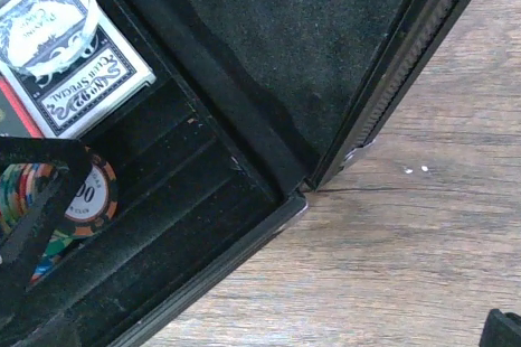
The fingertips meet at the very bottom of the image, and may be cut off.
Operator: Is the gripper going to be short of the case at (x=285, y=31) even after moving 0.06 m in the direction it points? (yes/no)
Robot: Yes
